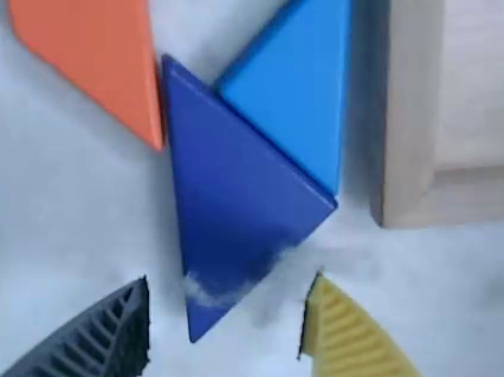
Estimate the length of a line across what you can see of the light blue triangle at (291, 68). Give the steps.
Actual size ≈ 2.2 cm
Edges: (232, 65), (344, 71)
Size in pixels = sqrt((344 - 232)^2 + (71 - 65)^2) = 112 px
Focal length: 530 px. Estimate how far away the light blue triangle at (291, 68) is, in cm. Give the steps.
Depth = focal length * actual size / size in pixels = 530 * 2.2 / 112 = 10.4 cm
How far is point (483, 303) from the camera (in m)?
0.13
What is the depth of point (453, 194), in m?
0.12
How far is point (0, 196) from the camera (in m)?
0.12
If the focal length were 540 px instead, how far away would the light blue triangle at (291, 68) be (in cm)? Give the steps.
Depth = focal length * actual size / size in pixels = 540 * 2.2 / 112 = 10.6 cm
